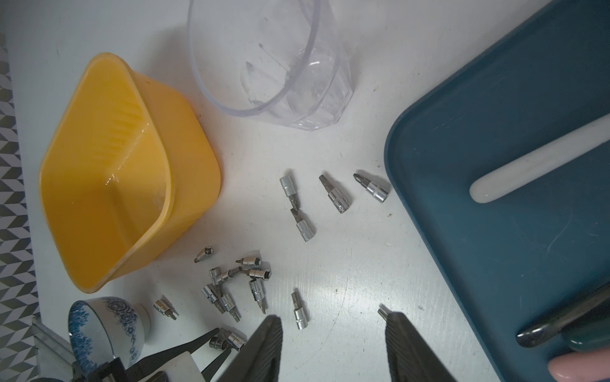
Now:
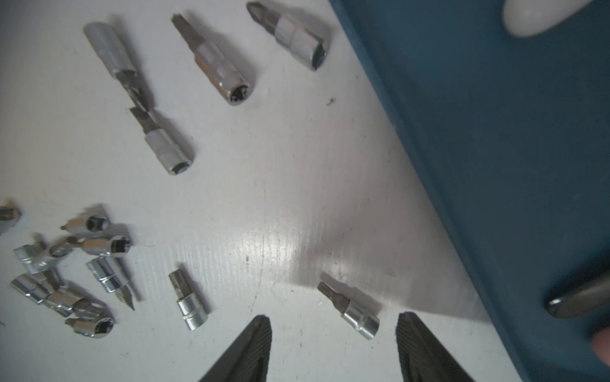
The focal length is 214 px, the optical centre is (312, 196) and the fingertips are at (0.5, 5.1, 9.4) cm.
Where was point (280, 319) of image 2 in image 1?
[352, 330]
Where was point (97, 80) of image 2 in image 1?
[274, 193]
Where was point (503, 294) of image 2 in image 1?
[488, 328]
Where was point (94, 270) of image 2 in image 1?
[253, 286]
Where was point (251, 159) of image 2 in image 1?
[346, 237]
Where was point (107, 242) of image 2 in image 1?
[263, 272]
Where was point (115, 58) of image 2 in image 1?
[290, 189]
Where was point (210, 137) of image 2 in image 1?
[325, 224]
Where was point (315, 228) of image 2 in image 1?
[377, 276]
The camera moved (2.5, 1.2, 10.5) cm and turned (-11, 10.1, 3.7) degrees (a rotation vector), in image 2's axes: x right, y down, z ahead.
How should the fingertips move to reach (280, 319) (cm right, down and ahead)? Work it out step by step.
Same point in image 1: (352, 330)
Lens distortion: small, but non-square pixels can throw off triangulation
Estimated depth ≈ 11.9 cm
Right of the camera ≈ -1.8 cm
Down from the camera ≈ 6.4 cm
From the fingertips = (right, down, depth) - fingertips = (-1.8, 6.4, 11.9) - (0.5, 5.1, 9.4) = (-2.3, 1.3, 2.5) cm
Between the fingers? no
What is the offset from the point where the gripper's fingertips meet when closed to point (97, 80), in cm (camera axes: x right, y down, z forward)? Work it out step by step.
Same point in image 1: (274, 193)
Lens distortion: small
With the camera's turn undone = (274, 193) rotated by (11, -10.1, -3.7) degrees = (231, 154)
Disparity in x = 231 - 97 = 134 px
Pixels from centre = 231 - 312 = -81 px
Depth = (focal length * move right - pixels from centre * move ahead) / disparity = (214 * 2.5 - (-81) * 10.5) / 134 = (535 - (-850.5)) / 134 = 1385.5 / 134 = 10.3 cm
Right of the camera ≈ -10.4 cm
Down from the camera ≈ -5.2 cm
From the fingertips = (right, down, depth) - fingertips = (-10.4, -5.2, 10.3) - (0.5, 5.1, 9.4) = (-10.9, -10.3, 0.9) cm
Between the fingers? no
